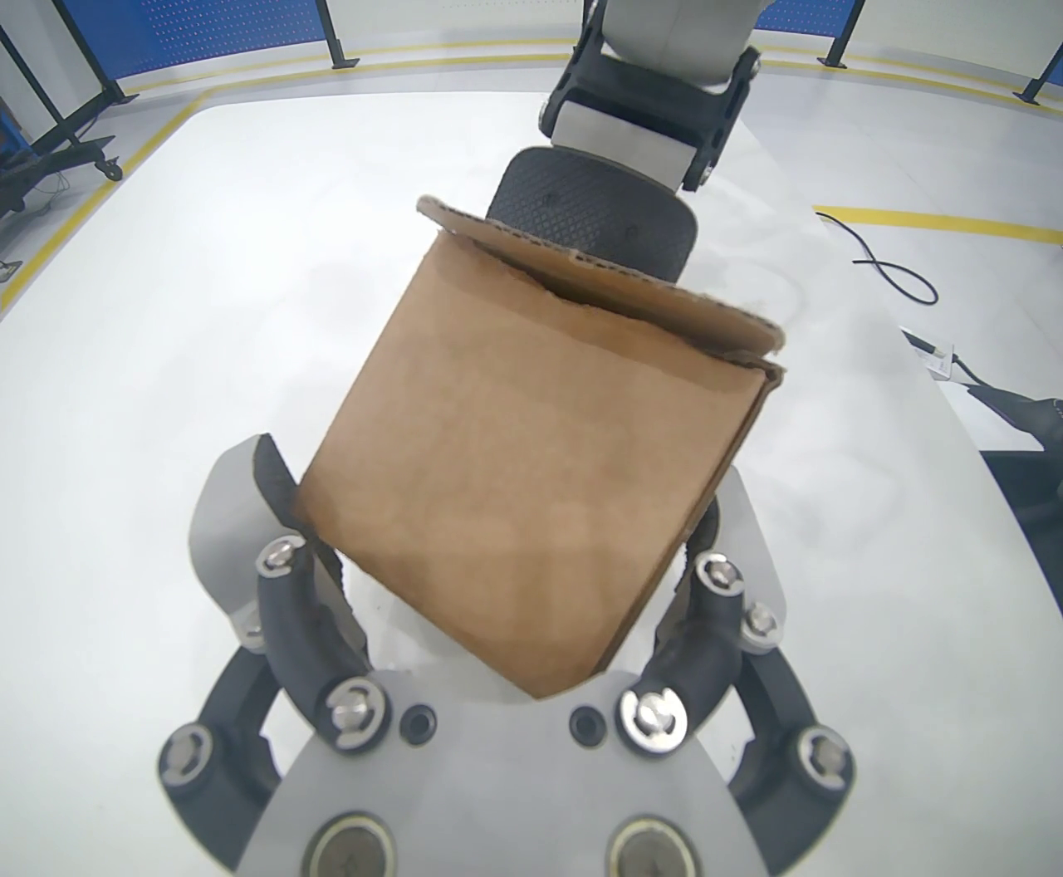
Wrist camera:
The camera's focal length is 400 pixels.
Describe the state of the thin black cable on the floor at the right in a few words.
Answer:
Loosely looped
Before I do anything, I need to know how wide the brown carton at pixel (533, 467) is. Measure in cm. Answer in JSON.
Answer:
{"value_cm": 8.4}
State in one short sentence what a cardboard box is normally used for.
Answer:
It is used for packing, storing or shipping things.
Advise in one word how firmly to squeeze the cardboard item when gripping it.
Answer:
Gently
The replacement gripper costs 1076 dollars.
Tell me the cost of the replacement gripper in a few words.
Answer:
1076 dollars
